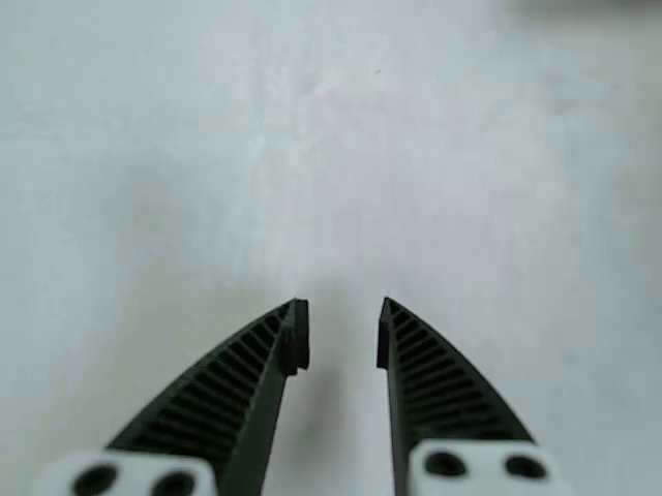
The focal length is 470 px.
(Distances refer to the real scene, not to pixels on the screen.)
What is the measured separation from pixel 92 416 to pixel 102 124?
0.406ft

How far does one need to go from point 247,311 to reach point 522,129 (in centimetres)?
11.7

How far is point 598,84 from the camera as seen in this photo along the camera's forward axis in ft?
0.541

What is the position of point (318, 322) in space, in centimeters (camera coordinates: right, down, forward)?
(-0.5, 2.6, 15.9)

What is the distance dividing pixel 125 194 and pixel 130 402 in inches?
3.27

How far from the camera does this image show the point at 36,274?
0.191 m

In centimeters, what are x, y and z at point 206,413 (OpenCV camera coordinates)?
(-2.4, 3.2, 8.9)

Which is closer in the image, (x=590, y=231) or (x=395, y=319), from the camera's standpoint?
(x=395, y=319)

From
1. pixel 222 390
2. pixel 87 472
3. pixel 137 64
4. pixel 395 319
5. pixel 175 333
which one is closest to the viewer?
pixel 87 472

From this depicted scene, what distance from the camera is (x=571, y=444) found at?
132mm

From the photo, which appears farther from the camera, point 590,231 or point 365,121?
point 365,121

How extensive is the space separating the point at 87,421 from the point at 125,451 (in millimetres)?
107

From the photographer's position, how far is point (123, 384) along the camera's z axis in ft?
0.550

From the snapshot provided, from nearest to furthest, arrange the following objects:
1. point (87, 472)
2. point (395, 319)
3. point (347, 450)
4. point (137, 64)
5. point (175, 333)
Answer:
point (87, 472)
point (395, 319)
point (347, 450)
point (175, 333)
point (137, 64)

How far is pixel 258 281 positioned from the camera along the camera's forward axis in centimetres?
16.9

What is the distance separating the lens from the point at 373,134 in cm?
17.8

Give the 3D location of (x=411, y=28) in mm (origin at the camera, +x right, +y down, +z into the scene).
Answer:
(32, -89, 190)

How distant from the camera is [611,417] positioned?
13.2 centimetres

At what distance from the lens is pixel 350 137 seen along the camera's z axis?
0.589 feet

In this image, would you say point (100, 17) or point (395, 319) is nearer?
point (395, 319)

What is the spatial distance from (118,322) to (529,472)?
0.497ft

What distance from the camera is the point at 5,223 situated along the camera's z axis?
20.3 cm

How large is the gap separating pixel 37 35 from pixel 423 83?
0.199 metres
